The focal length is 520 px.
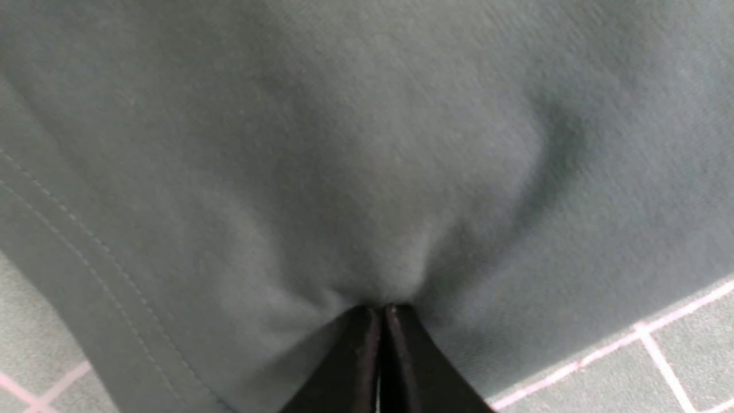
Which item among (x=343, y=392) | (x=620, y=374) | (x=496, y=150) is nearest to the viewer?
(x=343, y=392)

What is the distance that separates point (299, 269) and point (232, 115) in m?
0.036

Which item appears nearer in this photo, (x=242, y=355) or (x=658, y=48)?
(x=658, y=48)

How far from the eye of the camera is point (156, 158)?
0.359ft

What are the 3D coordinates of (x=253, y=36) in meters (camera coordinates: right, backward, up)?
(-0.023, -0.101, 0.034)

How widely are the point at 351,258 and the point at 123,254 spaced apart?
2.07 inches

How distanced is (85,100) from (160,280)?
42 millimetres

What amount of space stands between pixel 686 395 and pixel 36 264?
6.64 inches

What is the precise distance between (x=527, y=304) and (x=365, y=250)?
3.8 centimetres

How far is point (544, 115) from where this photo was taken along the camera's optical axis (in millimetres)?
104

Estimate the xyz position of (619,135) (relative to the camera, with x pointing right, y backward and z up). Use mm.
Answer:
(50, -103, 16)

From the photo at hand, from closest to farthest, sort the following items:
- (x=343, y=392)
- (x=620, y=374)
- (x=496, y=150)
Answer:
(x=343, y=392)
(x=496, y=150)
(x=620, y=374)

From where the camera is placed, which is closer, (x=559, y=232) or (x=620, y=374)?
(x=559, y=232)

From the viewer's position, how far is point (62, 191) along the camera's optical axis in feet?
0.378

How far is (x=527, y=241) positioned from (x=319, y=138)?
0.049 m

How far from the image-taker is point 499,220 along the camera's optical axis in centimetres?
11.0

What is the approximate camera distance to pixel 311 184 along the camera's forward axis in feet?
0.358

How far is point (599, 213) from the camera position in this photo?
108 millimetres

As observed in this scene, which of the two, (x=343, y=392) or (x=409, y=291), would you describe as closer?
(x=343, y=392)

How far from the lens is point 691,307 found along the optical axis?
130mm

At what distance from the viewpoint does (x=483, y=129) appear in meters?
0.105

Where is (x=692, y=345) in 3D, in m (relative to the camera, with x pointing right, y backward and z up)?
(0.084, -0.135, -0.034)

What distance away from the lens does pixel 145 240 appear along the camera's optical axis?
116 mm
